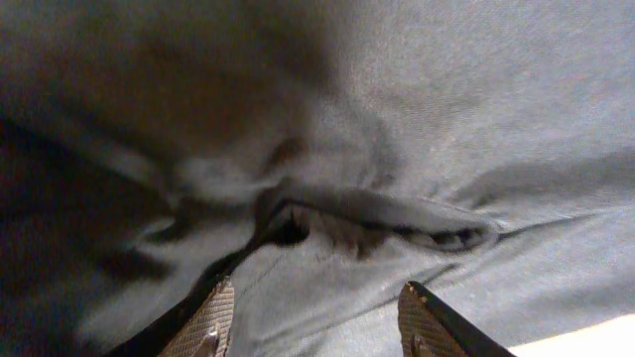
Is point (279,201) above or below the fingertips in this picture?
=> Point (279,201) appears above the fingertips in the picture.
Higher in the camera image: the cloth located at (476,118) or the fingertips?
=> In the camera image, the cloth located at (476,118) appears higher than the fingertips.
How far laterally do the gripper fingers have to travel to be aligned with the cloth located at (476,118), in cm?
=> For the cloth located at (476,118): 6 cm right.
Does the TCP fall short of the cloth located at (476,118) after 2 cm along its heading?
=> yes
